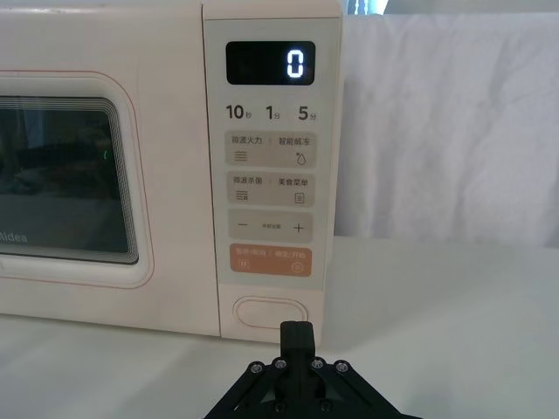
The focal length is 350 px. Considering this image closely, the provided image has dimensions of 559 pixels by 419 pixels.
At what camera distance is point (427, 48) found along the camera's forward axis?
482 millimetres

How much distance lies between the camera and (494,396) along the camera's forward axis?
0.802 feet

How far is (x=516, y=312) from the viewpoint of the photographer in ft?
1.100

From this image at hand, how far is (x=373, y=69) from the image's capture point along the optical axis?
50.2 cm

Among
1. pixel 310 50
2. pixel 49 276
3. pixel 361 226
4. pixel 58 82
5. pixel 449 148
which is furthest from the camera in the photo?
pixel 361 226

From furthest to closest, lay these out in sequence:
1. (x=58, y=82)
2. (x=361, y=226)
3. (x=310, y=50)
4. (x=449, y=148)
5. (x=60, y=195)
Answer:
(x=361, y=226) > (x=449, y=148) > (x=60, y=195) > (x=58, y=82) > (x=310, y=50)

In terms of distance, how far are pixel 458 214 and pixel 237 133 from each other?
46.3 cm

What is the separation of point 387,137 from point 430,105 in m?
0.075

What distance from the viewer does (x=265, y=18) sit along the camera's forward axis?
0.642 feet

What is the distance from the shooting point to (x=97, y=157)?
0.245 metres

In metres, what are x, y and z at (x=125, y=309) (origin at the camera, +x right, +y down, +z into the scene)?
(-0.129, 0.082, 0.288)

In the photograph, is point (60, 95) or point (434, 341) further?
point (434, 341)

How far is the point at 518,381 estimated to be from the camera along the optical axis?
257 mm

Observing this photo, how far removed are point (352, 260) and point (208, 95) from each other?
0.282m

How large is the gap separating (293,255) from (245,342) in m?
0.099

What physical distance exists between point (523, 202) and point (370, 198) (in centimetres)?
23.3

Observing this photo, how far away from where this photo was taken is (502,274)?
1.313 ft

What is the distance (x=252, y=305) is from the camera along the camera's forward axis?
10.52 inches

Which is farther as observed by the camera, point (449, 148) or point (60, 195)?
point (449, 148)

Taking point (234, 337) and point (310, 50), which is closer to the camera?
point (310, 50)

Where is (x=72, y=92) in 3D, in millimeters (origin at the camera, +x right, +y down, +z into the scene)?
(-137, -80, 226)

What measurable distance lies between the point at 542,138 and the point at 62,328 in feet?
2.110

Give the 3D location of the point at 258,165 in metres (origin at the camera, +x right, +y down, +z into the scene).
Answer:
(-0.013, -0.030, 0.226)
